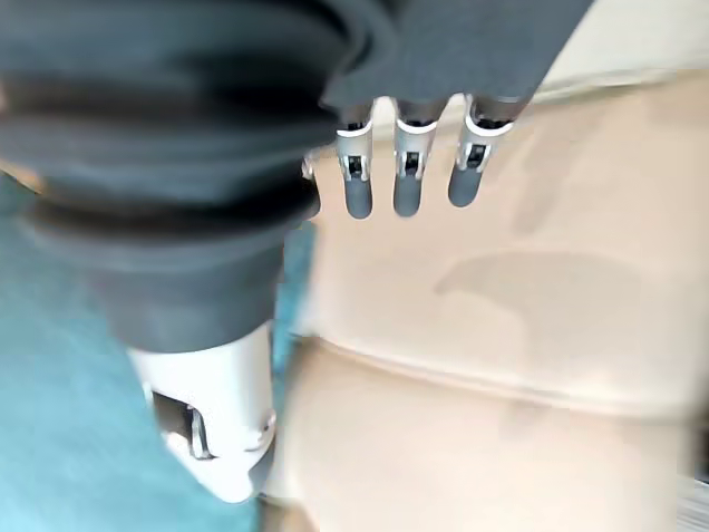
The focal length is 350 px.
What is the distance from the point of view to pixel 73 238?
0.139ft

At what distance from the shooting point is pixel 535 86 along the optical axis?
0.073 m

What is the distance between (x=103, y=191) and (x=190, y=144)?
13 mm

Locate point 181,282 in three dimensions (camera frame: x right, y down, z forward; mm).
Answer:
(-24, 2, 47)

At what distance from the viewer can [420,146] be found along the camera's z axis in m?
0.143

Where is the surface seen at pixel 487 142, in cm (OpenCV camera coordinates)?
(4.5, -4.2, 12.6)

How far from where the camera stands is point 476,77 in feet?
0.223

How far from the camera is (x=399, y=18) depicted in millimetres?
55

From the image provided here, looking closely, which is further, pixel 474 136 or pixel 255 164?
pixel 474 136

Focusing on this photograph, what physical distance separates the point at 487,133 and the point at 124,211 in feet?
0.362

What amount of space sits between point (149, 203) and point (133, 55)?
0.016m

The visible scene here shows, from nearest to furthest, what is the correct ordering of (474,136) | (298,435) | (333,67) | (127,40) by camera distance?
(127,40) < (333,67) < (474,136) < (298,435)

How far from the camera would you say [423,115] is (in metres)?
0.119

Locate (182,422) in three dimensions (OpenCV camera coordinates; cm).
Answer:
(-3.2, 2.9, 6.3)

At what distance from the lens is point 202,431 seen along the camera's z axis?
65mm

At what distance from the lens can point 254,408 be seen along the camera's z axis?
0.069 meters

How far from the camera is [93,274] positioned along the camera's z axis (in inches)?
1.75

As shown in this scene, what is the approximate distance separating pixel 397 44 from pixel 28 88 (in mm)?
51

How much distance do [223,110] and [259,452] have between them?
76 mm

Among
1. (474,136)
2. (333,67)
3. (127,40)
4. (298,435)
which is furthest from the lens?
(298,435)

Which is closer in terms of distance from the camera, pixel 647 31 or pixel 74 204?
pixel 74 204

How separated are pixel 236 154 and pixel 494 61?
0.047 metres
